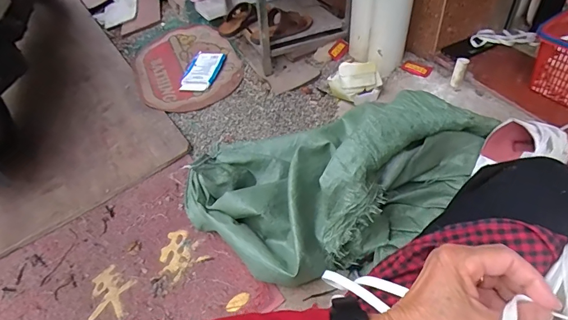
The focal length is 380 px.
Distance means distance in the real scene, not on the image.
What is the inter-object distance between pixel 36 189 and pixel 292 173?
0.741 meters

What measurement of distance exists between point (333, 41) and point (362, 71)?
11.70 inches

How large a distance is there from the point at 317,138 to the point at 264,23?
50.7 centimetres

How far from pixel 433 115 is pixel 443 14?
15.28 inches

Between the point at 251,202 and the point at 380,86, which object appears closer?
the point at 251,202

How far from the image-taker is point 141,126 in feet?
3.954

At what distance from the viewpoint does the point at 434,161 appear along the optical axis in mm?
882

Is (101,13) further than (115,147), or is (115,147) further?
(101,13)

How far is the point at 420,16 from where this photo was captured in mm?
1109

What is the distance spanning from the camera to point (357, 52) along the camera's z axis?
1257 millimetres

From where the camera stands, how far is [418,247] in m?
0.371

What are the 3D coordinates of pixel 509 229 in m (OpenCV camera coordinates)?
(0.204, 0.063, 0.339)

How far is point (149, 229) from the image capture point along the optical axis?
37.96 inches

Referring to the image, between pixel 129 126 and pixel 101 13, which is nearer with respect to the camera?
pixel 129 126

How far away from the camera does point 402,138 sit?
80.7 centimetres

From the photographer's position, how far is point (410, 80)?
1142 mm

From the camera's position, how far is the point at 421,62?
3.812ft

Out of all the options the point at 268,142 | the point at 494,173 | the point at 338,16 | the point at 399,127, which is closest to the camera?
the point at 494,173

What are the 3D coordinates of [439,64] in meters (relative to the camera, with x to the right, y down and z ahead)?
(0.466, -0.286, 1.124)

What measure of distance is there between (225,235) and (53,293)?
17.34 inches

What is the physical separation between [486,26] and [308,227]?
2.852ft

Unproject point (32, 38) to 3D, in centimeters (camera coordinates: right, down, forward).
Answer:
(-120.8, -58.4, 180.6)

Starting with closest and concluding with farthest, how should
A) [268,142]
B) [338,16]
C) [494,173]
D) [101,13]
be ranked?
1. [494,173]
2. [268,142]
3. [338,16]
4. [101,13]
